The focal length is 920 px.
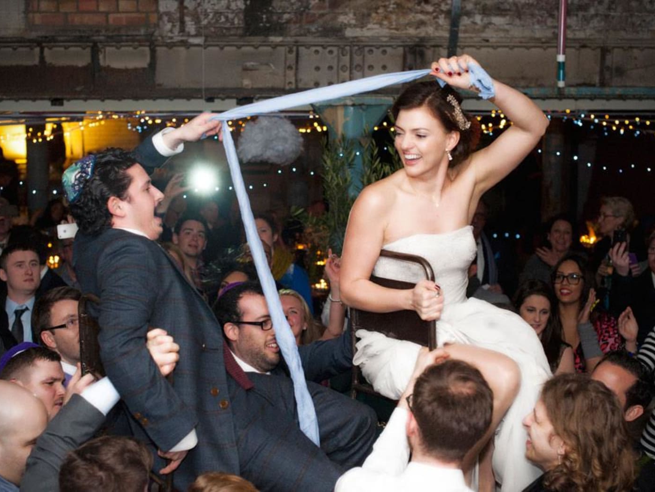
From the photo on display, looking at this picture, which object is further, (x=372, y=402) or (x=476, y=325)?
(x=372, y=402)

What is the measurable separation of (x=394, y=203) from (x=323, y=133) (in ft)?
20.0

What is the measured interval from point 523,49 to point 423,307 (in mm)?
5043

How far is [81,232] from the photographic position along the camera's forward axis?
314 centimetres

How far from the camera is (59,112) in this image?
7516 millimetres

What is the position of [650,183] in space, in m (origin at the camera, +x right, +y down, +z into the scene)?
(4.06, -0.78, 11.60)

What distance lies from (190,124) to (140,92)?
4.47m

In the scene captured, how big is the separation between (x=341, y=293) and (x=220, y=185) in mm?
6658

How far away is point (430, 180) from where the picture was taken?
3.49 metres

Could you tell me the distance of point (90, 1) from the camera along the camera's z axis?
301 inches

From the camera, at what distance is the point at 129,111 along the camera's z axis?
7.63 m

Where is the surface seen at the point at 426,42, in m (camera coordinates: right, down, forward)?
(0.82, -1.68, 7.59)

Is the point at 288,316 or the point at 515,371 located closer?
the point at 515,371

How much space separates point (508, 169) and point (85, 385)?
1.80 meters

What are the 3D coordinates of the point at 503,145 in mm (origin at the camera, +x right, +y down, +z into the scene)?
(677, -386, 3534)

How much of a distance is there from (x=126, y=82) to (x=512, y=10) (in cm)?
327

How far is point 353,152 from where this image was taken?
4.89 metres

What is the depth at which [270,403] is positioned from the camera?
3.56m

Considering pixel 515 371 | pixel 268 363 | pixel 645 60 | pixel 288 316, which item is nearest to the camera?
pixel 515 371

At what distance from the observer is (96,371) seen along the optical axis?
312cm

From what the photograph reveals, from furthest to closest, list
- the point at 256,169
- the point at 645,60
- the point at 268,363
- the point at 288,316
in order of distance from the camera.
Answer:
the point at 256,169 > the point at 645,60 > the point at 288,316 > the point at 268,363

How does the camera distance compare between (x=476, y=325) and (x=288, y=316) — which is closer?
(x=476, y=325)

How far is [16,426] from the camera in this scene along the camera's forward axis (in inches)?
117
